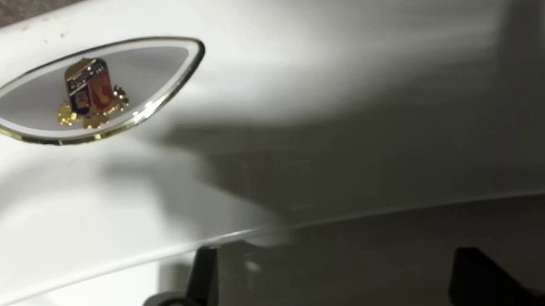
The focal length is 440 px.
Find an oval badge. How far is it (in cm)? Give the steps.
Position in the image: (75, 101)
Opposite edges: (81, 52), (109, 135)
Size in the image = √((109 − 81)² + (135 − 52)²) = 88 px
Physical size ≈ 3.7 cm
Distance from the camera = focal length × physical size / size in the image = 440 × 3.7 / 88 = 18.5 cm
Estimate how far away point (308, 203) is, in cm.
16.8
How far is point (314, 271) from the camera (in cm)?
17.5
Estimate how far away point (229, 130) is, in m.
0.173
